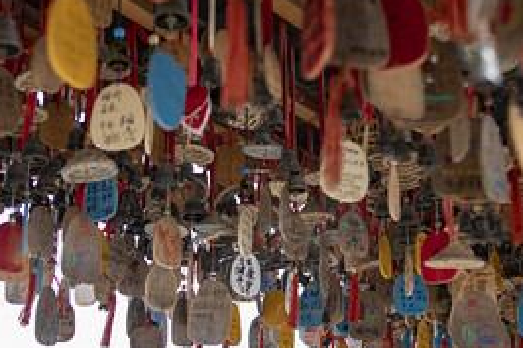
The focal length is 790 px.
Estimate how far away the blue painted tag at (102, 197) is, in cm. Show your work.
Edge pixels: (102, 180), (101, 222)
True size: about 9.3 cm
Size in pixels = sqrt((102 - 101)^2 + (222 - 180)^2) = 42 px
Distance from the camera = focal length * true size / size in pixels = 790 * 9.3 / 42 = 174.9 cm
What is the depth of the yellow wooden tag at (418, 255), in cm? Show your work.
Edge pixels: (421, 231), (416, 273)
True size: about 10.3 cm
Size in pixels = sqrt((421 - 416)^2 + (273 - 231)^2) = 42 px
Distance from the camera = focal length * true size / size in pixels = 790 * 10.3 / 42 = 193.7 cm
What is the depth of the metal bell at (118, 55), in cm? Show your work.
Edge pixels: (117, 39), (117, 75)
True size: about 5.8 cm
Size in pixels = 75 - 39 = 36 px
Distance from the camera = focal length * true size / size in pixels = 790 * 5.8 / 36 = 127.3 cm
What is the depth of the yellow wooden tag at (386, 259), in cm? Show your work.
Edge pixels: (384, 233), (386, 279)
True size: about 12.2 cm
Size in pixels = sqrt((386 - 384)^2 + (279 - 233)^2) = 46 px
Distance from the camera = focal length * true size / size in pixels = 790 * 12.2 / 46 = 209.5 cm
